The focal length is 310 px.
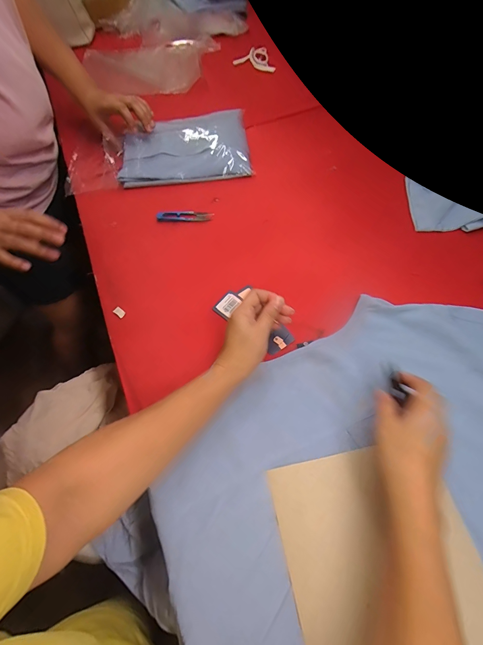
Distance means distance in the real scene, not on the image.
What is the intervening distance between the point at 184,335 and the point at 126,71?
881 mm

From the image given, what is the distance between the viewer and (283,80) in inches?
31.06

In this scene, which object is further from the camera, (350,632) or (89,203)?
(89,203)

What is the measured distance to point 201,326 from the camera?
1.688 ft

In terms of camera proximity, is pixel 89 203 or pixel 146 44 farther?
pixel 146 44

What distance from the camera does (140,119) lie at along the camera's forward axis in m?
0.631

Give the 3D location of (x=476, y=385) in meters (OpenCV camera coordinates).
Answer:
(0.315, 0.085, 0.413)

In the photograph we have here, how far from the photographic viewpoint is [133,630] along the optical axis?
0.462m

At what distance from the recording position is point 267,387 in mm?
409

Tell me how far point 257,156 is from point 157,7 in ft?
2.404

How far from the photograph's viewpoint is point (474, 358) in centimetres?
41.7

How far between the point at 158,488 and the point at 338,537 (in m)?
0.207

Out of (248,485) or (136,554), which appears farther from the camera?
(136,554)

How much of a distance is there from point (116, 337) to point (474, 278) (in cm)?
57.1

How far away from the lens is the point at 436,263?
1.676 ft

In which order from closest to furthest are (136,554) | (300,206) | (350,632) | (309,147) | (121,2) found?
(350,632) → (136,554) → (300,206) → (309,147) → (121,2)

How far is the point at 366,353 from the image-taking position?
17.31 inches

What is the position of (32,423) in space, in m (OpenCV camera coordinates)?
(-0.395, 0.190, 0.580)

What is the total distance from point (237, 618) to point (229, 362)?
26.1 cm

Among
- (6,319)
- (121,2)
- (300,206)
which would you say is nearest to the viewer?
(300,206)

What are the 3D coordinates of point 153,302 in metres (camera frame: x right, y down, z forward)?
(-0.148, -0.034, 0.517)

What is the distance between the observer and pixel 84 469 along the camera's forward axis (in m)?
0.281

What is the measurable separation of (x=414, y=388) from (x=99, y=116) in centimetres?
75.8
